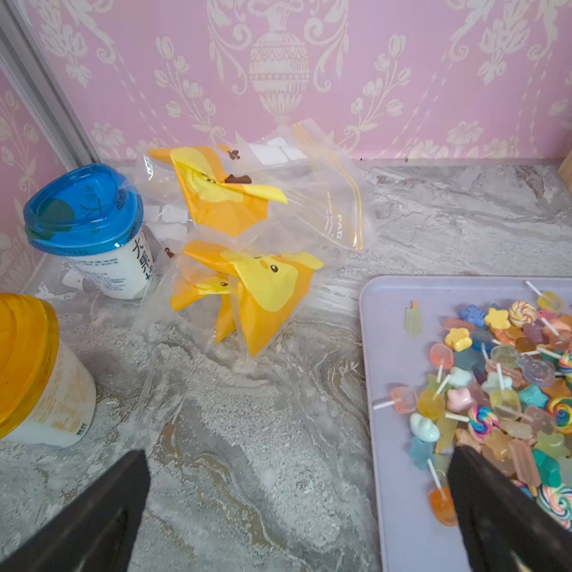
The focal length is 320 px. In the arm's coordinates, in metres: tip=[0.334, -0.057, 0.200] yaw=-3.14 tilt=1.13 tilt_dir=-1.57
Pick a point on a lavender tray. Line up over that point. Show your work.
Lavender tray: at (391, 307)
Spot straight below the gripper: (298, 515)
Gap right in the picture ≈ 0.098 m
Gap up in the picture ≈ 0.171 m
Picture right, in the arm's axes = (cos(yaw), sin(yaw)) = (cos(-3.14), sin(-3.14)) = (-1.000, -0.002)
Picture up, in the arm's axes = (-sin(yaw), cos(yaw)) = (0.002, -1.000)
Move = gap right · picture right + gap up · picture up = 0.098 · (-1.000, -0.002) + 0.171 · (0.002, -1.000) = (-0.098, -0.171) m
New position = tip + move = (0.334, -0.057) + (-0.098, -0.171) = (0.236, -0.228) m
Distance to move = √((-0.098)² + (-0.171)²) = 0.197 m
Lined up before moving (within 0.02 m)? 0.197 ≥ 0.02, so no
